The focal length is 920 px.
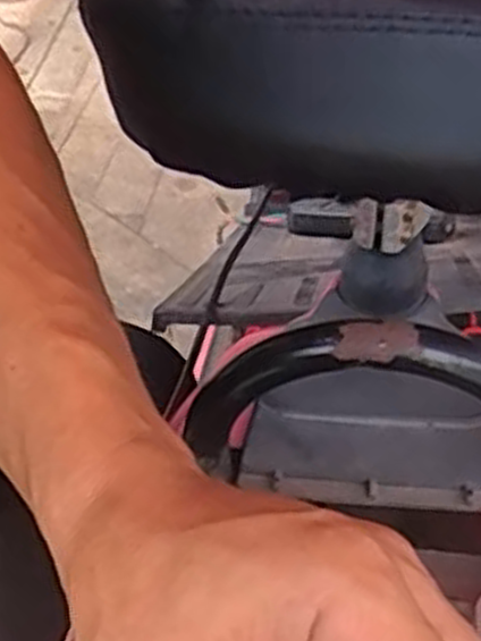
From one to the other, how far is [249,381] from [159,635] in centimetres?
14.9

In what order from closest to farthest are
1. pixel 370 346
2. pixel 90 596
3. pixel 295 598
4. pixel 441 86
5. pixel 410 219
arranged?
pixel 295 598 < pixel 90 596 < pixel 441 86 < pixel 370 346 < pixel 410 219

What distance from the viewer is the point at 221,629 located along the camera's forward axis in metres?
0.206

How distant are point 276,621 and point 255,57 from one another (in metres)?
0.148

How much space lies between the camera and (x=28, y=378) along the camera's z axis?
0.262 m

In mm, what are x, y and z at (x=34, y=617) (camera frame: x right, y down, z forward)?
(-136, 197, 615)

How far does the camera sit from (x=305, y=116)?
0.256m

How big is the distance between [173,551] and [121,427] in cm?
4.8

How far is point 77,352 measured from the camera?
0.862 ft

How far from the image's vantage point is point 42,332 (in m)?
0.266

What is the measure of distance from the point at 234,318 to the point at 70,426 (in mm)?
285

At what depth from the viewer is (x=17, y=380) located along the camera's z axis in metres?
0.264

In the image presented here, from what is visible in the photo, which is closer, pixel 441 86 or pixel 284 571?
pixel 284 571

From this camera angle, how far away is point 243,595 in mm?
206

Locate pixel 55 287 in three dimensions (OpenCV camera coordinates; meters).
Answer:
(-0.055, -0.010, 0.278)

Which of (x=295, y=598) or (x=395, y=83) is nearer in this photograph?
(x=295, y=598)

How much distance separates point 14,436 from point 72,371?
0.025m

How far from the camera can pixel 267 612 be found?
20.5 cm

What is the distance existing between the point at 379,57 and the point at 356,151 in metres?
0.026

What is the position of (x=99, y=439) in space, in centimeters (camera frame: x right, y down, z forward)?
(-3.7, 3.2, 24.6)

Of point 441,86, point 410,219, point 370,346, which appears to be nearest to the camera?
point 441,86

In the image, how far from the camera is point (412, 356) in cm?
32.0

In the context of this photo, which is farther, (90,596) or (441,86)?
(441,86)
